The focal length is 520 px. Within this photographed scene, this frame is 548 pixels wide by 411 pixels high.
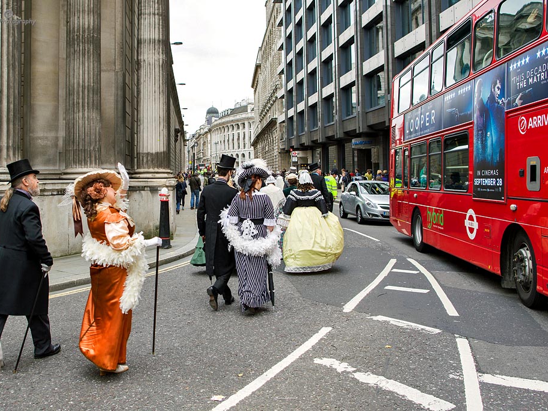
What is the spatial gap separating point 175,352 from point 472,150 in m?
5.78

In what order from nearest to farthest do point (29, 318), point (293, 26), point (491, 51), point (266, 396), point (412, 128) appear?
point (266, 396) < point (29, 318) < point (491, 51) < point (412, 128) < point (293, 26)

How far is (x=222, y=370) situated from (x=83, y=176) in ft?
6.74

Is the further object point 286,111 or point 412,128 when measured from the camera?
point 286,111

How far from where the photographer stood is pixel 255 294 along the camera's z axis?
6317 mm

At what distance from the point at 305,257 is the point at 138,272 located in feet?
15.8

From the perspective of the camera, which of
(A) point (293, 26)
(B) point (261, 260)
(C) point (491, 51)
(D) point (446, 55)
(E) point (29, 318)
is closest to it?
(E) point (29, 318)

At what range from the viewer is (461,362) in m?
4.65

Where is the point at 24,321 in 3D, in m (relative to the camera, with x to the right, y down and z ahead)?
(-3.02, 1.40, 6.26)

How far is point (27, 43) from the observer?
1183 centimetres

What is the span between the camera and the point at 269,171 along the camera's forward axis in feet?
23.3

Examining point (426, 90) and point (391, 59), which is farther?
point (391, 59)

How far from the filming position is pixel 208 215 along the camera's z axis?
6726 mm

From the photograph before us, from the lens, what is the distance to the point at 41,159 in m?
12.1

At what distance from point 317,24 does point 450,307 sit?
44095 mm

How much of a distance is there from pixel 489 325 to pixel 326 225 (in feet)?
12.4

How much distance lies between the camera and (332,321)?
19.8 ft

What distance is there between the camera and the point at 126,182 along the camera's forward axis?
15.2 ft

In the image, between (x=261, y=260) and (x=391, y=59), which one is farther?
(x=391, y=59)

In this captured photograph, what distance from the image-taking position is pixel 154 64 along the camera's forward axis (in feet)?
51.7

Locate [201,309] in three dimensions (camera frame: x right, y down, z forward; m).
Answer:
(-0.93, 1.34, 6.71)

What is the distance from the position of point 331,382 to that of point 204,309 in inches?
114

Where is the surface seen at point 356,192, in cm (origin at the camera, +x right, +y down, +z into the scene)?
(302, -48, 1916)
